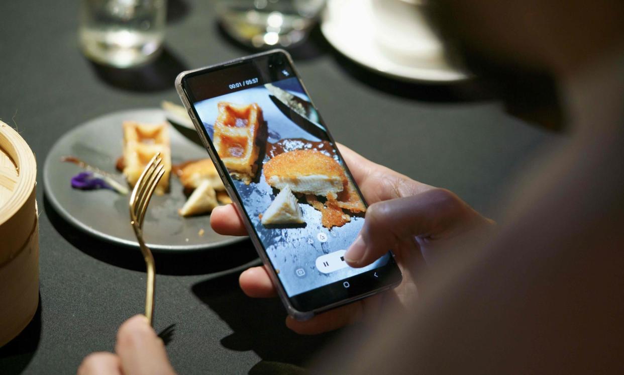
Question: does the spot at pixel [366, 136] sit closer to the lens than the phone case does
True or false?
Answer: false

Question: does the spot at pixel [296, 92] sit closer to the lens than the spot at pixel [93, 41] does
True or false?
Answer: true

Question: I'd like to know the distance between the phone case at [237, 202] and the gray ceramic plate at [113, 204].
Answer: 10.8cm

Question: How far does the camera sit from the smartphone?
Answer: 53.9cm

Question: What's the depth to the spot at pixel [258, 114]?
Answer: 56.0cm

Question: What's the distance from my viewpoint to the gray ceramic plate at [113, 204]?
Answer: 58.2cm

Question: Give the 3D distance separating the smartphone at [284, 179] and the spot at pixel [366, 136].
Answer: 19.0cm

